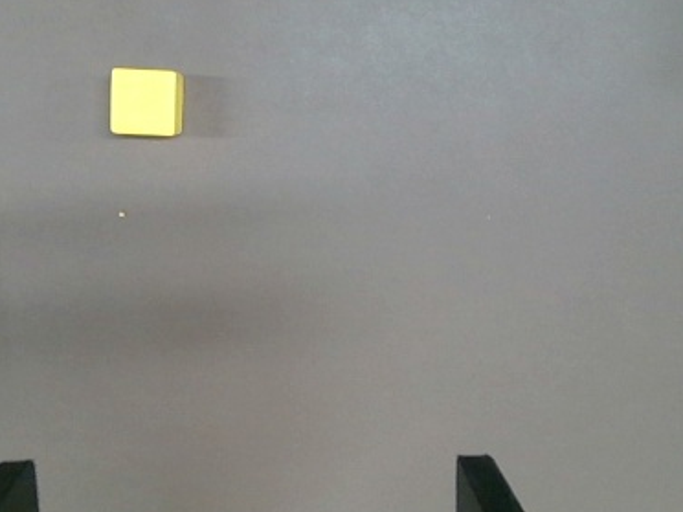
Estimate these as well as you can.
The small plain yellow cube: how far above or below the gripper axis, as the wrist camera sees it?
10 cm up
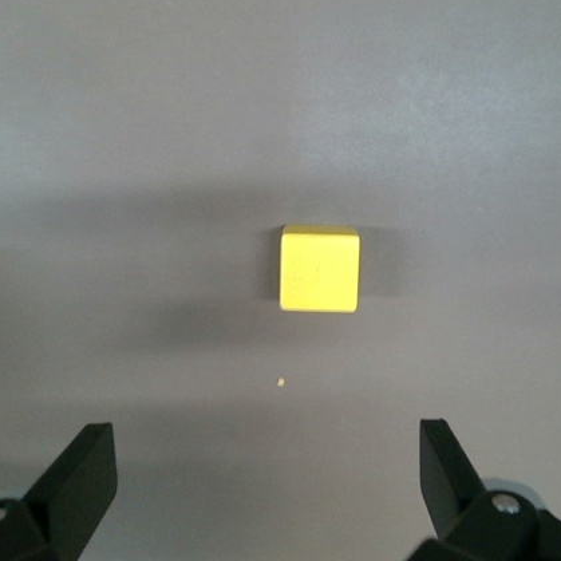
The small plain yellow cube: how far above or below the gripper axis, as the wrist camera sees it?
3 cm up
